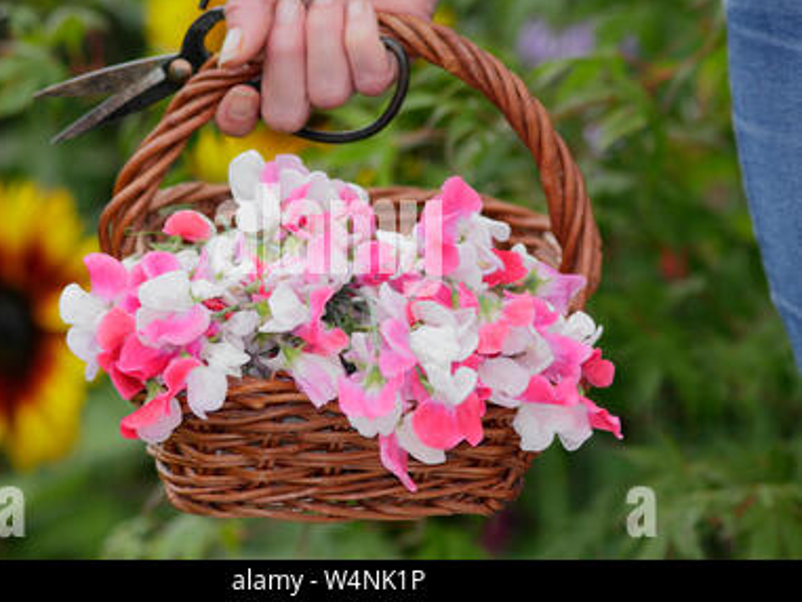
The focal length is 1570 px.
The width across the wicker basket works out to 0.25 m.
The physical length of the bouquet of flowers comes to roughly 0.25 m.
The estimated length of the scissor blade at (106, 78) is 0.08 m.
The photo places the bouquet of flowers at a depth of 0.74 m.
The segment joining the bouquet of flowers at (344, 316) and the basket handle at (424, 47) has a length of 0.14 m.
